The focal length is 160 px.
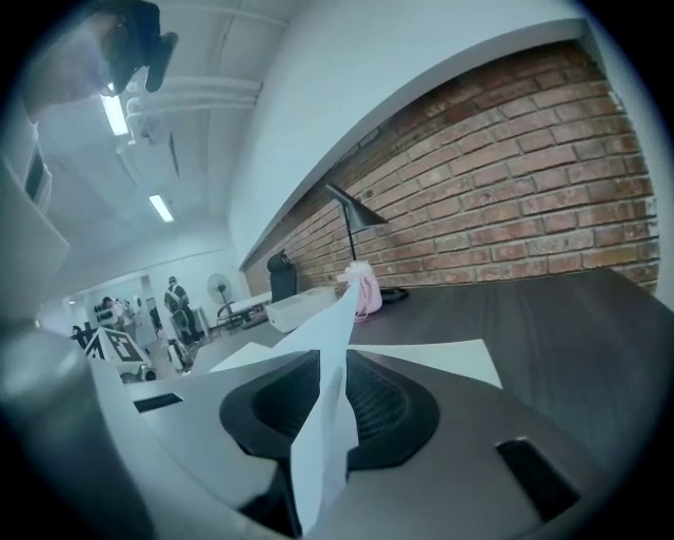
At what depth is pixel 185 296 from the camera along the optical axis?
297.4 cm

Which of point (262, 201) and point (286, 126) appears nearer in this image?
point (286, 126)

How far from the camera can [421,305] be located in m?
0.435

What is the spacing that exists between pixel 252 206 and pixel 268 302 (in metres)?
1.092

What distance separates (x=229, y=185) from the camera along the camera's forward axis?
103.00 inches

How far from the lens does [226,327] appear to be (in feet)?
10.863

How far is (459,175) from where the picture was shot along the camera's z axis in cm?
38.5

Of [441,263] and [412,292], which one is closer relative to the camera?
[441,263]

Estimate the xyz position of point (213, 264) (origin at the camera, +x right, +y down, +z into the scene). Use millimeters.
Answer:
(-3120, -188, 3578)

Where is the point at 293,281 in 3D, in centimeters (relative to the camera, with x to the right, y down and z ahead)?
(-30.3, 7.4, 118.8)

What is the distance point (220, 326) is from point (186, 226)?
274.5 centimetres

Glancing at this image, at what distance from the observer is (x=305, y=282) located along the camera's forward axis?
132.8 centimetres

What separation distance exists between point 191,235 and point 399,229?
15.845 feet

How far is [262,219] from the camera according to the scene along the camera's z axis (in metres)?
1.437

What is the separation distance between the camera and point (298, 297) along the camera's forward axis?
2.354ft

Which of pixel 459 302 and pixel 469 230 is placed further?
pixel 469 230

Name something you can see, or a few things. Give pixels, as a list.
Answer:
- paper (328, 339)

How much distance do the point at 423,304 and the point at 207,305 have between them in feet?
15.132
